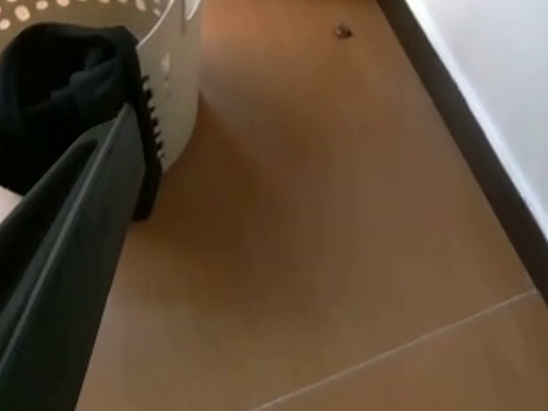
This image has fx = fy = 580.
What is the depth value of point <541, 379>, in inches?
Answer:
30.1 inches
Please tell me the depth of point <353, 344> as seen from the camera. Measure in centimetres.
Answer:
78.4 centimetres
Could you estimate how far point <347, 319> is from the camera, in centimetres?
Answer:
79.2 centimetres
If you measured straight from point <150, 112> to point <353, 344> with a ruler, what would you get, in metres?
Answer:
0.411 metres
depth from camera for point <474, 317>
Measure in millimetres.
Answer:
786 millimetres
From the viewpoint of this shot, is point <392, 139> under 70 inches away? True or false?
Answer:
true
